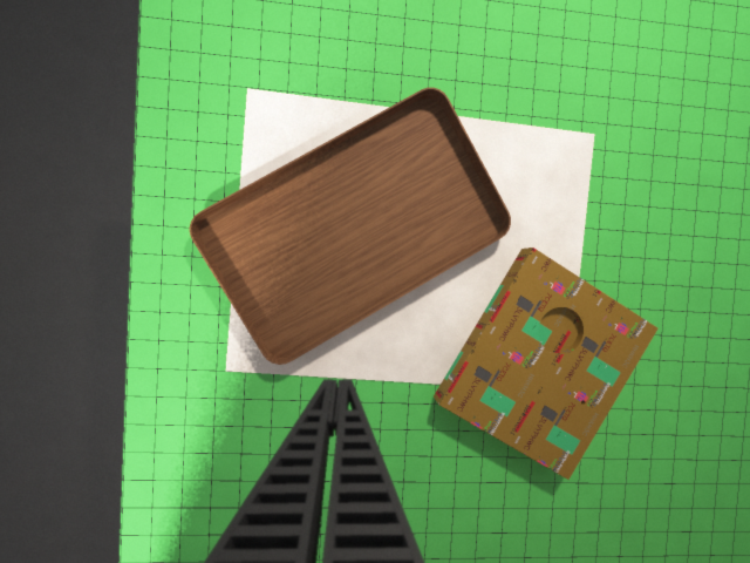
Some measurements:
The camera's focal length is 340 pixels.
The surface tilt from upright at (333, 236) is 90 degrees.
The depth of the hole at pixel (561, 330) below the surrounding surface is 0.8 centimeters.
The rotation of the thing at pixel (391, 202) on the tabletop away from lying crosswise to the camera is 30 degrees.
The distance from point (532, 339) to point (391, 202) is 19.9 centimeters.
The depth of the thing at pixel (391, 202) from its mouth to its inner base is 1.8 centimeters.
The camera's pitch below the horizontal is 85 degrees.
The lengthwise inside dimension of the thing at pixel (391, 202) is 27.6 centimeters.
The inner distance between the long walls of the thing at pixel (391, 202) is 16.1 centimeters.
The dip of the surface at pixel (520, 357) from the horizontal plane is 0 degrees.
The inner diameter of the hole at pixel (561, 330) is 4.9 centimeters.
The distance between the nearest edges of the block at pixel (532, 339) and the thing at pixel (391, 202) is 2.9 centimeters.
